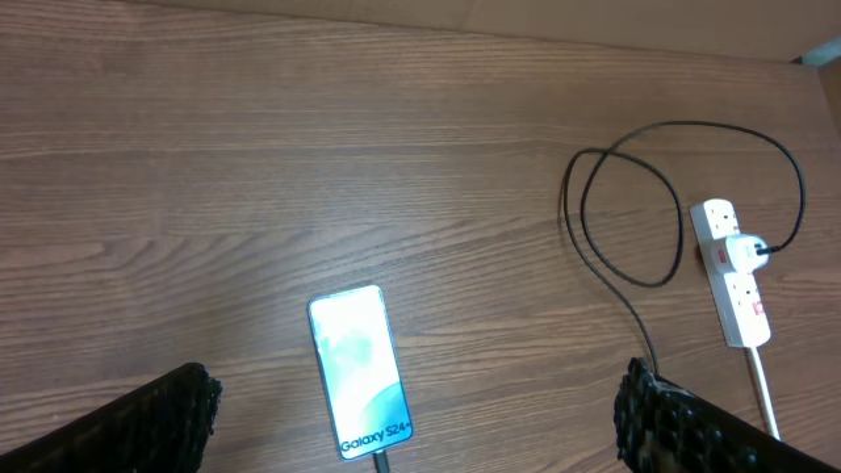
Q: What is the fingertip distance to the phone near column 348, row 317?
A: 14in
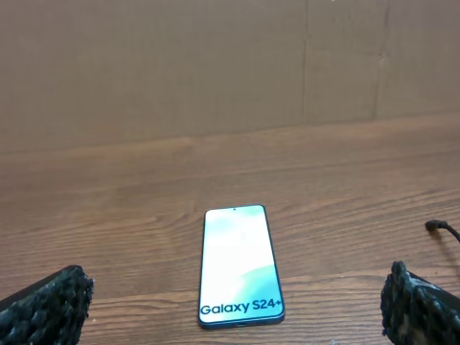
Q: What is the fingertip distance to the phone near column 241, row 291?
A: 8in
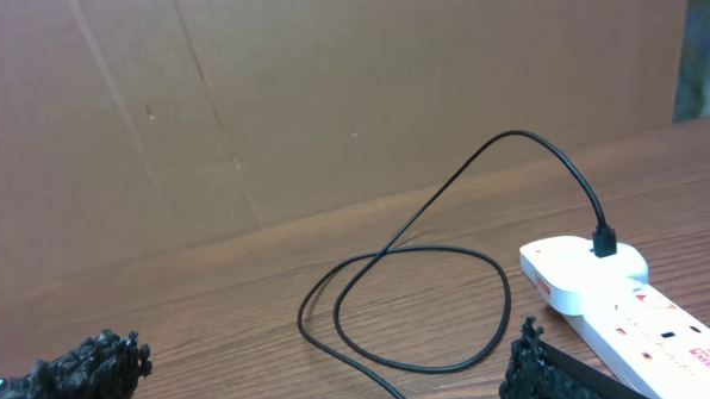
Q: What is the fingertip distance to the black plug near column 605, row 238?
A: 12in
